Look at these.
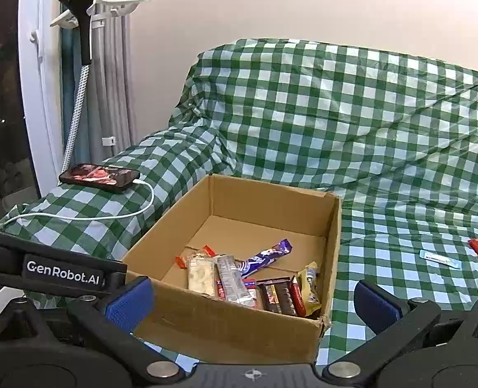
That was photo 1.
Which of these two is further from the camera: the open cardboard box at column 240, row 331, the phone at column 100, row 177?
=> The phone
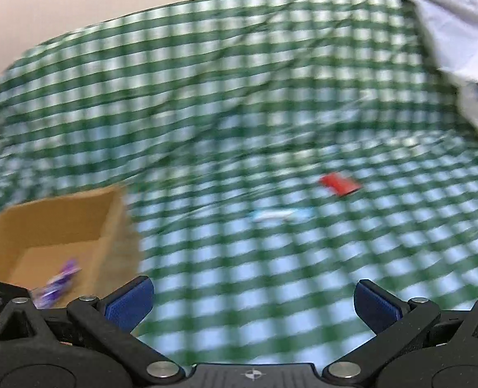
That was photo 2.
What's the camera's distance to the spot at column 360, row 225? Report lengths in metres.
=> 0.516 metres
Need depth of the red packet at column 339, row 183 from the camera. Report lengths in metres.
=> 0.630 metres
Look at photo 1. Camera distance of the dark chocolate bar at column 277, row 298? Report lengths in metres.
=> 0.455 metres
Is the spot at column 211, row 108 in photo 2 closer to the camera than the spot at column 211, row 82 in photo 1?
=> Yes
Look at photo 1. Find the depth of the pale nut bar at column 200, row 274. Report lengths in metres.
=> 0.486 metres
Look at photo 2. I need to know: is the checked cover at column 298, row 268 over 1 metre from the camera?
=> No
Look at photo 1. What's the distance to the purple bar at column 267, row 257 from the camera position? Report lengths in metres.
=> 0.525 metres
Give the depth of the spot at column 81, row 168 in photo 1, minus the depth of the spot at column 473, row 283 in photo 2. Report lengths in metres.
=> 0.231 metres
